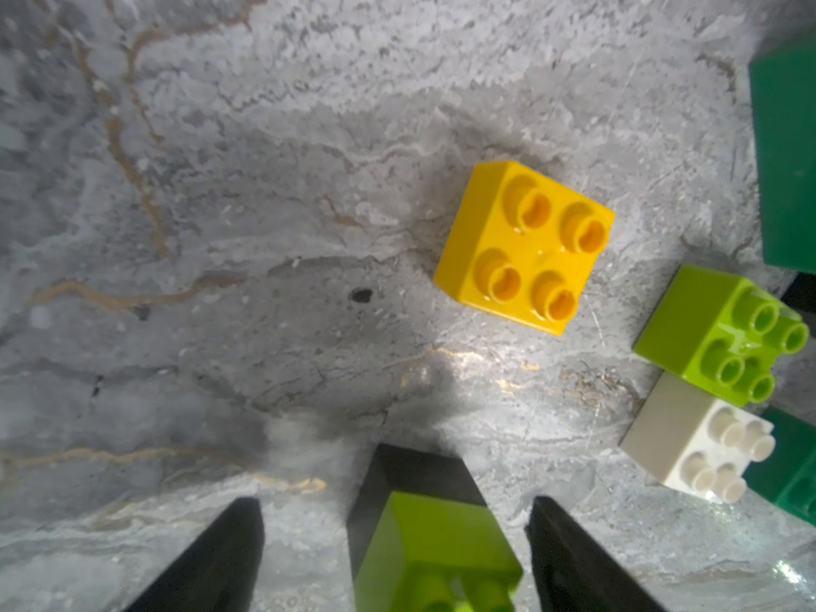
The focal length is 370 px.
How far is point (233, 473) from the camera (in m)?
0.108
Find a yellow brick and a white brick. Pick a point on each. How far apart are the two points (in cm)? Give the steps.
Yellow brick: at (523, 246), depth ≈ 8.7 cm
White brick: at (692, 446), depth ≈ 11.9 cm
Gap across the image ≈ 8.6 cm
Depth gap = 11.9 − 8.7 = 3.2 cm
Distance = √(gap across the image² + depth gap²) = √(8.6² + 3.2²) = 9.2 cm
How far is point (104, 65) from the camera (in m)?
0.076
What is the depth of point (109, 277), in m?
0.087
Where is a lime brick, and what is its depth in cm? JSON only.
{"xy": [432, 575], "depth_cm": 7.3}
